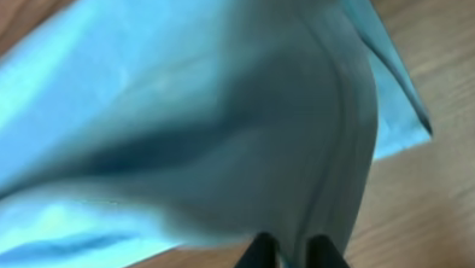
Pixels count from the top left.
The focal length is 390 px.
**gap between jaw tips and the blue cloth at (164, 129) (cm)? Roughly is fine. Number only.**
15

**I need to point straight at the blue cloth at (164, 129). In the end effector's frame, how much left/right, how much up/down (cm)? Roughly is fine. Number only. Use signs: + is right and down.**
[-7, 3]

